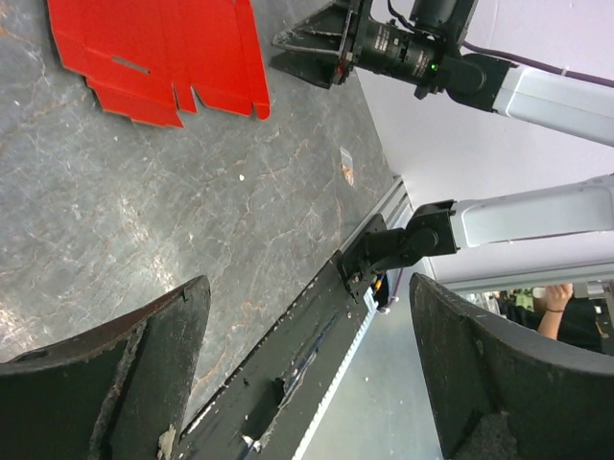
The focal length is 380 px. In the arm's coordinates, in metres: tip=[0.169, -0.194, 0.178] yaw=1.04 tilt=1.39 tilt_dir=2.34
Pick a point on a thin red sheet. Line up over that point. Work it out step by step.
Thin red sheet: at (141, 52)
Where the gripper would land: (91, 319)
Gap right in the picture ≈ -0.007 m (measured parallel to the ground, though from here the point appears right of the landing spot)
Gap up in the picture ≈ 0.222 m
Picture right, in the arm's axes = (cos(yaw), sin(yaw)) = (cos(1.04), sin(1.04)) = (0.506, 0.862)
Picture up, in the arm's axes = (-sin(yaw), cos(yaw)) = (-0.862, 0.506)
Move = gap right · picture right + gap up · picture up = -0.007 · (0.506, 0.862) + 0.222 · (-0.862, 0.506) = (-0.195, 0.106) m
New position = tip + move = (0.169, -0.194) + (-0.195, 0.106) = (-0.026, -0.088) m
Distance to move = √((-0.195)² + 0.106²) = 0.222 m
Lined up already (within 0.02 m)? 0.222 ≥ 0.02, so no
